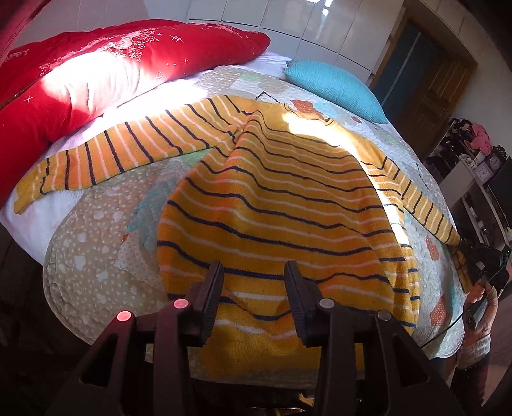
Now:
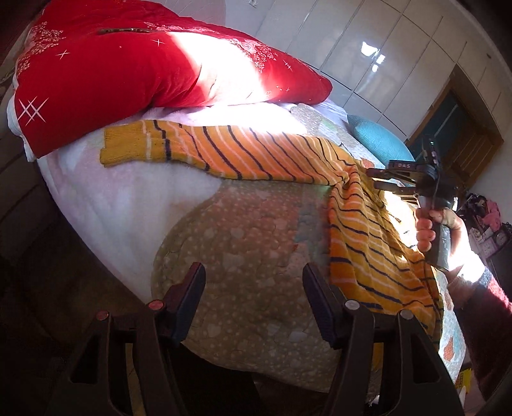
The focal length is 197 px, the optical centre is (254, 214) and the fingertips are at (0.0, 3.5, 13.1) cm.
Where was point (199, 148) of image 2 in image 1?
[71, 170]
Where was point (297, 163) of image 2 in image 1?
[169, 138]
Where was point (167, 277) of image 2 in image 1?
[51, 281]
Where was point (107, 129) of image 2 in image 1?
[19, 183]
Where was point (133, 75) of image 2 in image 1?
[17, 138]
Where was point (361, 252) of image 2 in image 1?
[216, 224]
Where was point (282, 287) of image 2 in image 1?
[113, 279]
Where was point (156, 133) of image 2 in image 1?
[42, 173]
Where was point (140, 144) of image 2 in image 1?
[30, 190]
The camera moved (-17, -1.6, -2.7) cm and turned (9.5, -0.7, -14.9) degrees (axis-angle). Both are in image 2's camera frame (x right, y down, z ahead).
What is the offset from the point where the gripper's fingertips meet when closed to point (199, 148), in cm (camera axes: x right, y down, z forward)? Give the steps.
In image 1: (71, 170)
Lens distortion: too large to triangulate
Depth: about 23.2 cm
Right of the camera: about -6.9 cm
Down from the camera: about -8.3 cm
From the fingertips = (right, down, depth) - fingertips = (-6.9, -8.3, 23.2) - (0.0, 3.5, 13.1) = (-6.9, -11.8, 10.1) cm
Between the fingers? no
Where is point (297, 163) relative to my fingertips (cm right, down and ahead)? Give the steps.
In image 1: (169, 138)
Lens distortion: too large to triangulate
Depth: about 31.3 cm
Right of the camera: about 7.2 cm
Down from the camera: about -8.3 cm
From the fingertips = (right, down, depth) - fingertips = (7.2, -8.3, 31.3) - (0.0, 3.5, 13.1) = (7.2, -11.8, 18.2) cm
Between the fingers? no
